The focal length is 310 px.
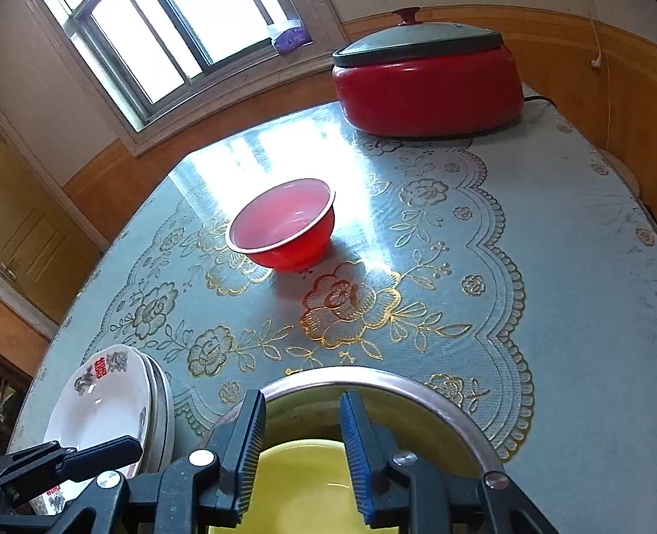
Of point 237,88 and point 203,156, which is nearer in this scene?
point 203,156

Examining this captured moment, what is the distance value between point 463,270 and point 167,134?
1.763 m

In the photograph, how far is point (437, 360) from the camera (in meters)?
0.203

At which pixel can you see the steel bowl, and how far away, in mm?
(435, 406), 129 mm

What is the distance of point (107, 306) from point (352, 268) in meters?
0.425

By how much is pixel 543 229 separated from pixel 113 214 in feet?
8.653

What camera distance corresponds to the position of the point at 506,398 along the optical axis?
0.166 meters

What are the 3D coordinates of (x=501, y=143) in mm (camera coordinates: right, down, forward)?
(244, -182, 369)

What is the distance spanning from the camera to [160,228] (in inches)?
21.72

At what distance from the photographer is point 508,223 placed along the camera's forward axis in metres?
0.267

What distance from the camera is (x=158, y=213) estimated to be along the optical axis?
2.020 feet

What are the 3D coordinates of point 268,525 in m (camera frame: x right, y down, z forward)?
(-0.034, 0.154, 0.138)

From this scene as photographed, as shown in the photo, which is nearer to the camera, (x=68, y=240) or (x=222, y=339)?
(x=222, y=339)

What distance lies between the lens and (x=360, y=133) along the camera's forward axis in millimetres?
516

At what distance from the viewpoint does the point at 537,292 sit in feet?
0.683

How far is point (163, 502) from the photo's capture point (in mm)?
50

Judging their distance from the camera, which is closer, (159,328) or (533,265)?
(533,265)

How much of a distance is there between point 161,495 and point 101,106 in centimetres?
211.4
